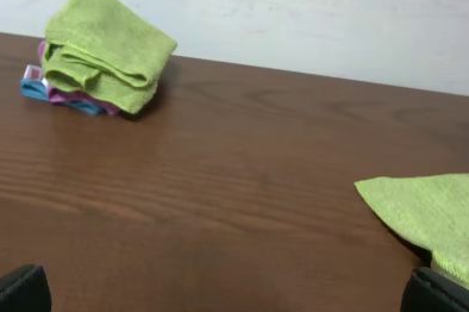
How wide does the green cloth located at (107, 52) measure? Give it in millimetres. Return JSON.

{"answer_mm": 129}

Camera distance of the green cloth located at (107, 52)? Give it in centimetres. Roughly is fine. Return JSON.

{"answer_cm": 41}

